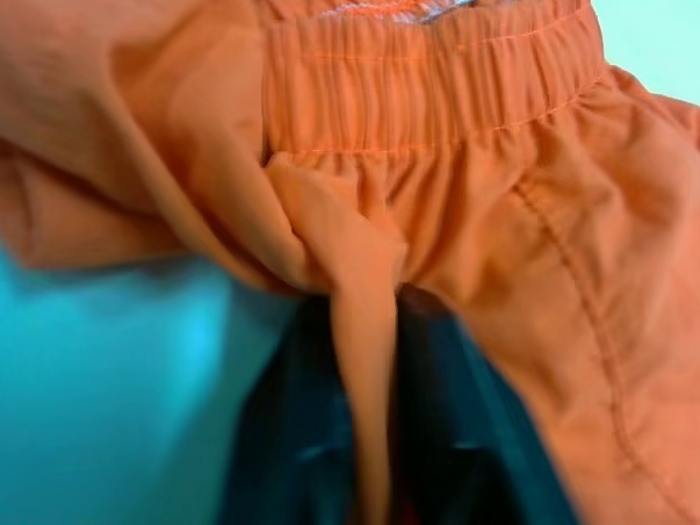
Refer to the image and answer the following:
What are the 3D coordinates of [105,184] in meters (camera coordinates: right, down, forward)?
(-0.038, -0.012, 0.071)

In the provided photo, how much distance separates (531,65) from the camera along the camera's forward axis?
114 millimetres

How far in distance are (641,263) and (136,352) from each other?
0.11 meters

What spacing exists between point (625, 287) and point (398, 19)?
7.9cm

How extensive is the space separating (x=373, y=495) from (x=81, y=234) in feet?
0.20

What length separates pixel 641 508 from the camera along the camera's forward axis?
0.09m

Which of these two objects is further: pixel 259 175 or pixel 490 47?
pixel 490 47

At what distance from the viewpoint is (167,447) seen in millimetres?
79

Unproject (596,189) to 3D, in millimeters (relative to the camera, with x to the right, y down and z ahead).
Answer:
(58, -17, 109)

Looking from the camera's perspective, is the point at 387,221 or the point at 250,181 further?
the point at 387,221

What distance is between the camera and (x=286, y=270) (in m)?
0.07

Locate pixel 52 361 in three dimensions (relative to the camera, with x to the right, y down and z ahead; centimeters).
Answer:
(-5.1, 1.7, 7.7)

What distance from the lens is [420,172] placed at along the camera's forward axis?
10.2cm

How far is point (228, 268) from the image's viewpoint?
7.9 cm

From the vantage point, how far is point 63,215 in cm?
7.0

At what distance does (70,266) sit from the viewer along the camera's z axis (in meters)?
0.07

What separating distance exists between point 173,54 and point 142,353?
0.05 meters

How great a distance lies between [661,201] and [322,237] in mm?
89

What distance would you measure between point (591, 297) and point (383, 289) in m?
0.05

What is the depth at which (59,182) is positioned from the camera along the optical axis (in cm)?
7.0

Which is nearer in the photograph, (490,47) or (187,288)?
(187,288)
